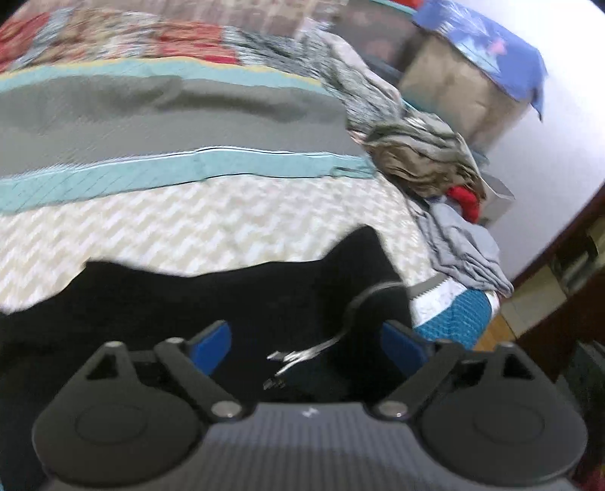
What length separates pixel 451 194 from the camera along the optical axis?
55.6 centimetres

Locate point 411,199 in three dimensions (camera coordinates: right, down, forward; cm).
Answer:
(22.7, -13.0, 58.9)

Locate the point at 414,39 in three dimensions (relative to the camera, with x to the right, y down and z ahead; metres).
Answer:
(0.389, -0.810, 0.749)

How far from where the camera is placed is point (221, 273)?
0.29m

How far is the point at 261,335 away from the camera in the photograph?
25.7 centimetres

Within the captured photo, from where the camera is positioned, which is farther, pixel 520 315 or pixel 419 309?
pixel 520 315

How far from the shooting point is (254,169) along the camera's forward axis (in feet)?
1.53

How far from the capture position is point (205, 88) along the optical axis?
512 mm

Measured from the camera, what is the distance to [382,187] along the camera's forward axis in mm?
583

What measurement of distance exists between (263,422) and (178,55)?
84.1 centimetres

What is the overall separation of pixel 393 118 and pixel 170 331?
851mm

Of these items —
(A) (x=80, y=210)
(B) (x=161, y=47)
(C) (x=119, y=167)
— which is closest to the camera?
(A) (x=80, y=210)

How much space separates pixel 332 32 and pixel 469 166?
3.364 feet

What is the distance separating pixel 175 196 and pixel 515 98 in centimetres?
96.2

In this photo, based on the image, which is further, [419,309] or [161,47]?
[161,47]

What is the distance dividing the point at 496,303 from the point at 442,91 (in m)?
0.70

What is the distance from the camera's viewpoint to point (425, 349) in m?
0.09

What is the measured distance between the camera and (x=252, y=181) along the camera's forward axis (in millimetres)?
434

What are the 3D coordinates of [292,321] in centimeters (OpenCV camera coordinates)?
(-1.7, 6.3, 27.5)

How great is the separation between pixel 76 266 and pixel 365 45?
124.8 cm

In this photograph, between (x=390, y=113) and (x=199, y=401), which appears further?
(x=390, y=113)

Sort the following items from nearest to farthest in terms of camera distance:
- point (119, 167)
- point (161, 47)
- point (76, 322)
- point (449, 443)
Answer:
point (449, 443) < point (76, 322) < point (119, 167) < point (161, 47)

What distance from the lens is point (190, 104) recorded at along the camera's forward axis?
0.51m
